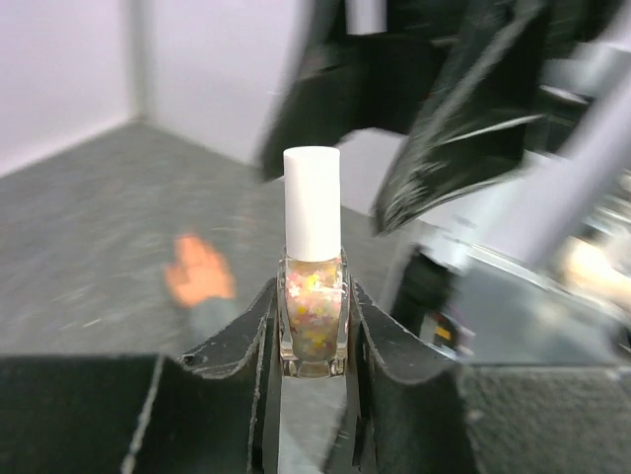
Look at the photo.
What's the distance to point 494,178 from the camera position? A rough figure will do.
Looking through the camera, point 494,178 is about 6 inches away.
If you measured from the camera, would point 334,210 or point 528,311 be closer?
Of point 334,210 and point 528,311, the lower depth value goes to point 334,210.
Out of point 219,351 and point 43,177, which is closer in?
For point 219,351 versus point 43,177, closer to the camera is point 219,351.
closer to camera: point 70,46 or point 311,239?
Between point 70,46 and point 311,239, the one that comes first in depth is point 311,239.
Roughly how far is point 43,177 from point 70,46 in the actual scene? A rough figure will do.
Point 43,177 and point 70,46 are 10 inches apart.
